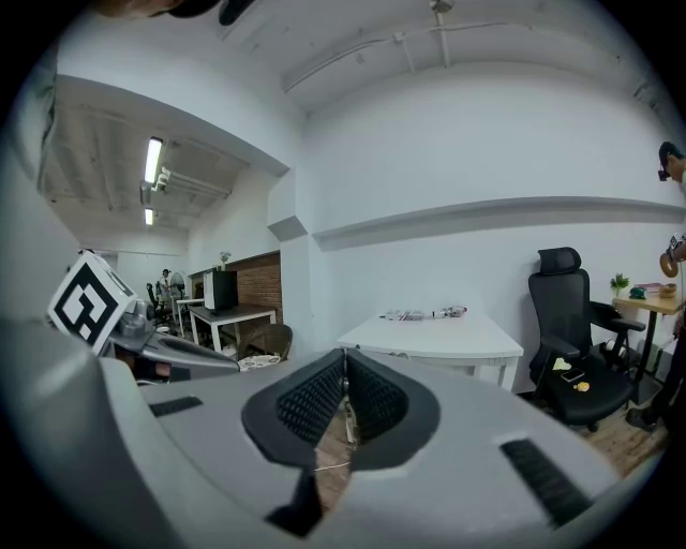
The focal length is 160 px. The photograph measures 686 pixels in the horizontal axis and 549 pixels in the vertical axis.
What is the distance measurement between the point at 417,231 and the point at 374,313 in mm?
734

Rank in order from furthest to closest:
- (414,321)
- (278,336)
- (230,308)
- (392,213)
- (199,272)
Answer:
1. (199,272)
2. (230,308)
3. (278,336)
4. (392,213)
5. (414,321)

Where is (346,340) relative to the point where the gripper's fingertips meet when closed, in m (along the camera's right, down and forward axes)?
(0.021, 0.291, 0.661)

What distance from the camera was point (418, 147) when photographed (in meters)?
0.980

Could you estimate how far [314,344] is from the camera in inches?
53.03

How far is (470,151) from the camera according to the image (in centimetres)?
80.3

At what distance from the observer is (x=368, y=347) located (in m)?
0.683

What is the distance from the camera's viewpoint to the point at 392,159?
3.532 feet

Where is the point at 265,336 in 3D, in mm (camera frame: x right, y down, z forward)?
(-738, 609, 1374)

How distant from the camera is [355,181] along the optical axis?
122.9 centimetres

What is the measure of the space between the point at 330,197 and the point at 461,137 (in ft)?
3.779

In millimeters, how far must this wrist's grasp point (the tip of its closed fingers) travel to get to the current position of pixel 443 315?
1096

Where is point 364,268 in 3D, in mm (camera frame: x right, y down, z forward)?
(177, -23, 1345)

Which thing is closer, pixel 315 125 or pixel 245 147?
pixel 245 147

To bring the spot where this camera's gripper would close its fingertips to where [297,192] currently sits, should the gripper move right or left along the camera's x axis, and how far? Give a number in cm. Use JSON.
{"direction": "left", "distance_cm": 40.6}

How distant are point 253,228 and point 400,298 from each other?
2022 millimetres

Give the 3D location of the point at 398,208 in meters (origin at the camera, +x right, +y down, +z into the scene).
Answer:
(0.380, -0.440, 1.059)

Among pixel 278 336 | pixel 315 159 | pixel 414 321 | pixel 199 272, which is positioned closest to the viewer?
pixel 414 321

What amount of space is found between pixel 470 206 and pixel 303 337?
1684 millimetres

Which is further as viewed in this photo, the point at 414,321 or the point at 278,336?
the point at 278,336

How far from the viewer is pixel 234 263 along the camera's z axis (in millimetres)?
2369

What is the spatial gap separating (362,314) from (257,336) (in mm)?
997

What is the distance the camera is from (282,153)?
130.8 centimetres

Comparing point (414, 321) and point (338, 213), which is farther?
point (338, 213)

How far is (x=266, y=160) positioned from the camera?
1.246 meters

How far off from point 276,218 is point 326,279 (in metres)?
0.757

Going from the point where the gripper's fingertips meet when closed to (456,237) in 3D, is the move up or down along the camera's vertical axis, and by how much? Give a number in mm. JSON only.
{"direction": "up", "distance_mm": 293}
